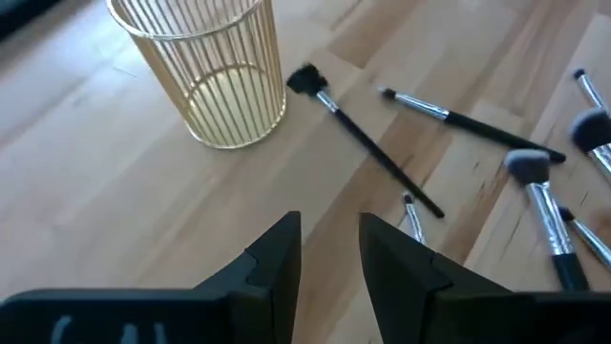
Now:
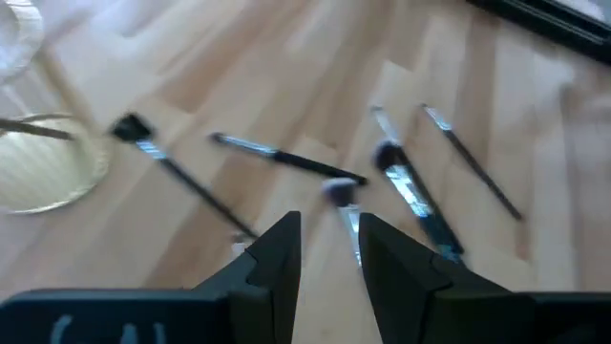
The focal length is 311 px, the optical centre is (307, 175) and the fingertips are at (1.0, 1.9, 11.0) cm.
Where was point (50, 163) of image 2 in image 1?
[242, 108]
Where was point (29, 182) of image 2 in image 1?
[224, 123]
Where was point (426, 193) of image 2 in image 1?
out of view
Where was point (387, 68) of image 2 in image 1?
[597, 24]
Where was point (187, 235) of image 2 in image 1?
[357, 187]
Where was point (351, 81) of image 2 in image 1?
[545, 40]
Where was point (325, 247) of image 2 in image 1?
[509, 223]
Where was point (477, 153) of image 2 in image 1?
out of view
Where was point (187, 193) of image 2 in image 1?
[357, 147]
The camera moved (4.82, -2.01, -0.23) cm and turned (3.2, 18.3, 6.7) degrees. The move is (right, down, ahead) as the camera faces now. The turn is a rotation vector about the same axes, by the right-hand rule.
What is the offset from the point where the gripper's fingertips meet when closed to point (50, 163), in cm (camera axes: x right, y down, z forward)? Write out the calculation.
Match in image 1: (242, 108)
Lens distortion: small
With the camera's turn undone = (242, 108) rotated by (-3.2, -18.3, -6.7) degrees = (120, 134)
Parallax in x = 120 - 50 = 70 px
Pixels from centre = 120 - 307 = -187 px
Depth = (focal length * move right - pixels from centre * move ahead) / parallax = (311 * 4.82 - (-187) * (-0.23)) / 70 = (1499.02 - 43.01) / 70 = 1456.01 / 70 = 20.8 cm
Right of the camera ≈ -17.5 cm
Down from the camera ≈ -0.8 cm
From the fingertips = (right, down, depth) - fingertips = (-17.5, -0.8, 20.8) - (1.0, 1.9, 11.0) = (-18.5, -2.7, 9.8) cm
Is that point where the fingertips would close? no
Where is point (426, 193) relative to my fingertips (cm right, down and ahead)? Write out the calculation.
Match in image 1: out of view, so can't triangulate
Depth ≈ 26.1 cm
Right of the camera = (x - centre x) * depth / focal length = (426 - 307) * 26.1 / 311 = 10.0 cm
Down from the camera = (y - centre y) * depth / focal length = (193 - 175) * 26.1 / 311 = 1.5 cm
From the fingertips = (right, down, depth) - fingertips = (10.0, 1.5, 26.1) - (1.0, 1.9, 11.0) = (9.0, -0.4, 15.1) cm
Is that point where the fingertips would close? no
